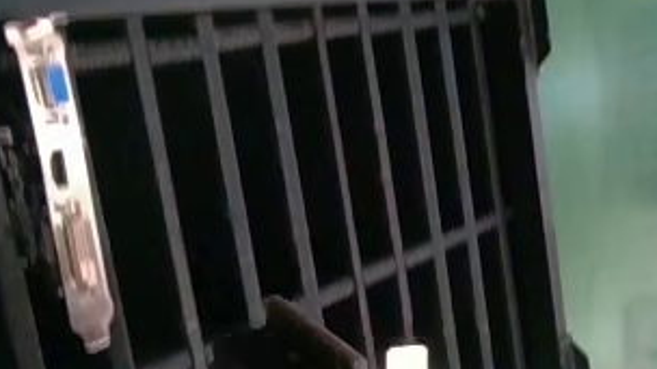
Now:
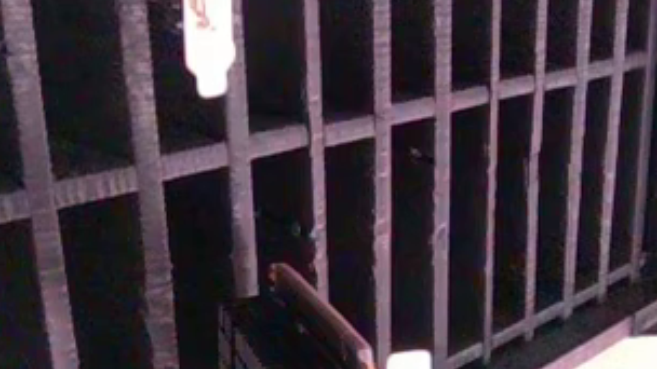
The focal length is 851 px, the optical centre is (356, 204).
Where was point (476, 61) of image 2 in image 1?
[337, 257]
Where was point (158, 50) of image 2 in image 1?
[42, 319]
